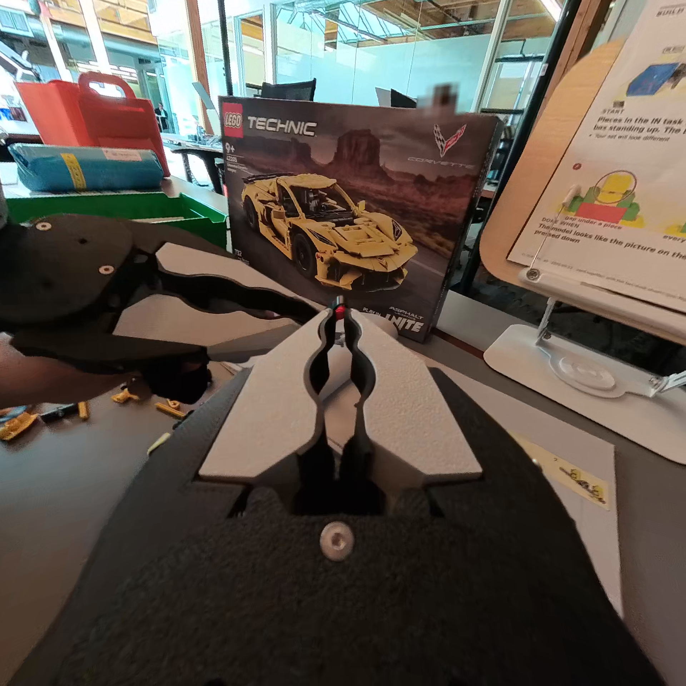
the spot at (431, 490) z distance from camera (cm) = 6.1
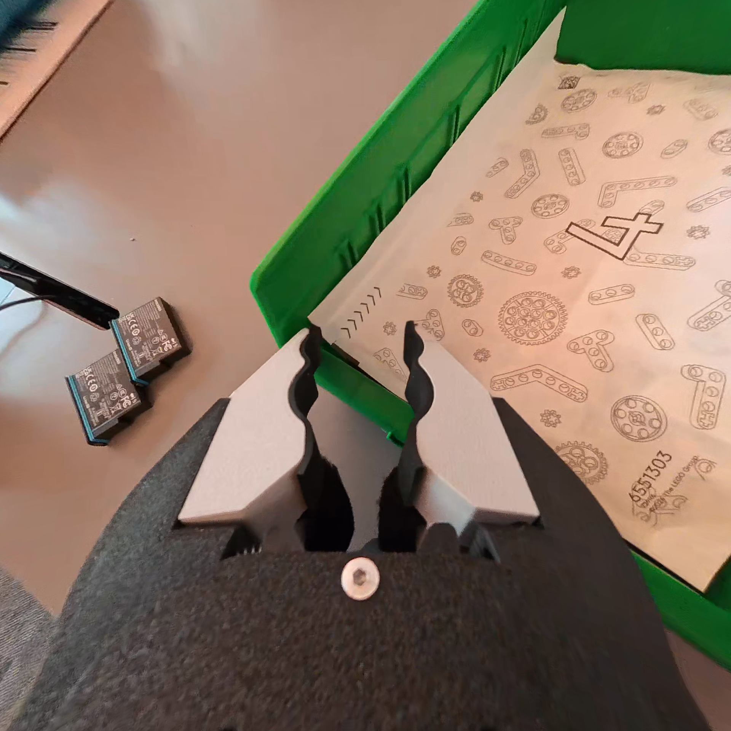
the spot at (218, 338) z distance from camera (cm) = 22.2
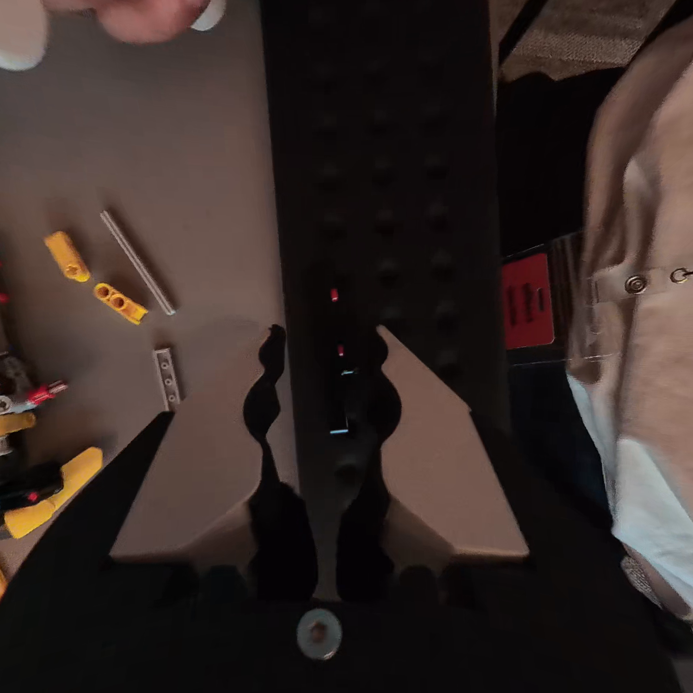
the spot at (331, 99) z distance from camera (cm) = 16.7
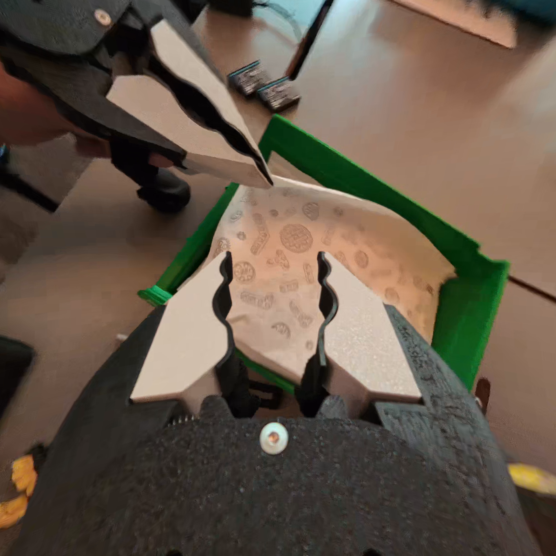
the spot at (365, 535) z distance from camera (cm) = 3.8
